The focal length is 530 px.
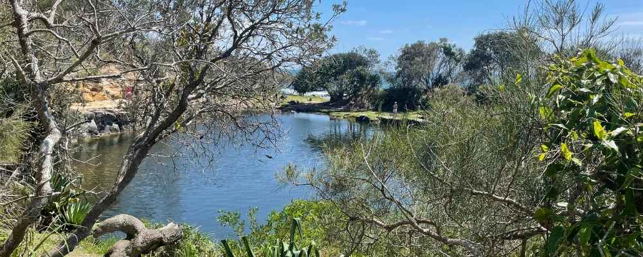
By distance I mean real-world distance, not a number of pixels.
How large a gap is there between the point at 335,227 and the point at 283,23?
2.39 metres

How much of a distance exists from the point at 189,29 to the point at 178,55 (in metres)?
0.65

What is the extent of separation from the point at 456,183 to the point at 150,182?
14.1 meters

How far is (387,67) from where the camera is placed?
5500cm

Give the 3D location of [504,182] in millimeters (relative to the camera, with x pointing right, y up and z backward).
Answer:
(1188, -349, -3461)

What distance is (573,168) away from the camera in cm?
215

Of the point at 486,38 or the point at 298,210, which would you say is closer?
the point at 298,210

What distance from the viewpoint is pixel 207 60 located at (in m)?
5.41

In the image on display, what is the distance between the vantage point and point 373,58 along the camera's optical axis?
54.5 m

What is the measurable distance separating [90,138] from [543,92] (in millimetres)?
25132

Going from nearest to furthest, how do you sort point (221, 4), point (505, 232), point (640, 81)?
1. point (640, 81)
2. point (505, 232)
3. point (221, 4)

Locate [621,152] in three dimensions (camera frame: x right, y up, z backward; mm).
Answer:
(1004, -81, -1783)

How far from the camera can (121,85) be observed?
6.32 metres

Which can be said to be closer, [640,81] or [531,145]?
[640,81]

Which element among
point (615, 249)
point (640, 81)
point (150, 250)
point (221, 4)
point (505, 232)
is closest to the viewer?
point (615, 249)

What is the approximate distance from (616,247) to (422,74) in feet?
156

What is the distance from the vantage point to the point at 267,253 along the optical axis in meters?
5.12

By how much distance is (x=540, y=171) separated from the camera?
127 inches

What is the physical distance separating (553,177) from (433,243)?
75.9 inches

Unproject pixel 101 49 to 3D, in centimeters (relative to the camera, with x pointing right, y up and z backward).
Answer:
(-232, 84, -561)

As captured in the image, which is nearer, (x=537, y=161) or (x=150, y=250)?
(x=537, y=161)

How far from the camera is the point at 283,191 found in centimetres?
1508

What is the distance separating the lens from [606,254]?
161cm
